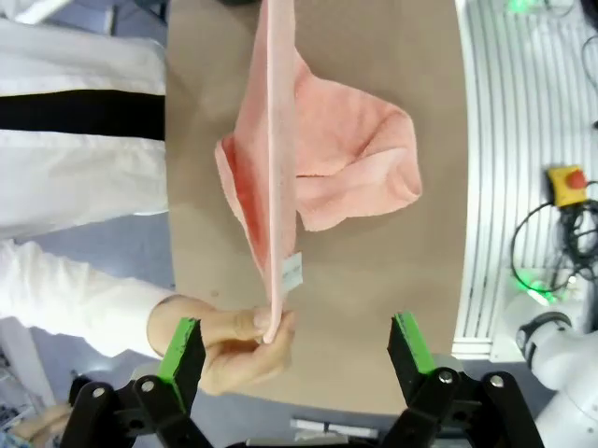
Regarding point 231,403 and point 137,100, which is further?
point 231,403

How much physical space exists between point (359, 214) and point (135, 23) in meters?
1.932

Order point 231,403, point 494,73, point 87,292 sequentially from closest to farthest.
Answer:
point 87,292 < point 494,73 < point 231,403

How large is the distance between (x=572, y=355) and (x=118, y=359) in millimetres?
2531

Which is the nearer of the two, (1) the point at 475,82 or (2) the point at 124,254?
(1) the point at 475,82

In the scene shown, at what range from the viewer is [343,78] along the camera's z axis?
553 mm

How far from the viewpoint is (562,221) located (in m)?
0.599

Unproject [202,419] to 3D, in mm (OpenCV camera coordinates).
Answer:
(-642, 1272, 1957)

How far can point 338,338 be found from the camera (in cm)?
64.2

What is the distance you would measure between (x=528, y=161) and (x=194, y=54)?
0.746 metres

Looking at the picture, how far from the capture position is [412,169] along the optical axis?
0.549m

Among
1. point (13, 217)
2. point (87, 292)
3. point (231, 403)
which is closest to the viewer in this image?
point (87, 292)

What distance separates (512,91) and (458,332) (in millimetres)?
568

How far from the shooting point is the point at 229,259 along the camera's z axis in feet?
2.205

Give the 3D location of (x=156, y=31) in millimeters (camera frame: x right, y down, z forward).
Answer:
(-799, -1123, 1561)

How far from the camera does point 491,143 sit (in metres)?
0.623

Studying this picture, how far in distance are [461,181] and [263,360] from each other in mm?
459

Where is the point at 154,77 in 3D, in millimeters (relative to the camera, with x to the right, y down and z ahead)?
(-306, -325, 627)

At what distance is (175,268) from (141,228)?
4.082 feet

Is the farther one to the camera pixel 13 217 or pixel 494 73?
pixel 494 73

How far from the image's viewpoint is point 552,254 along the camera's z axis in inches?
24.34

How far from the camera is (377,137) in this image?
0.517 metres

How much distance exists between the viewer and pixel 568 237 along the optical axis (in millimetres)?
579
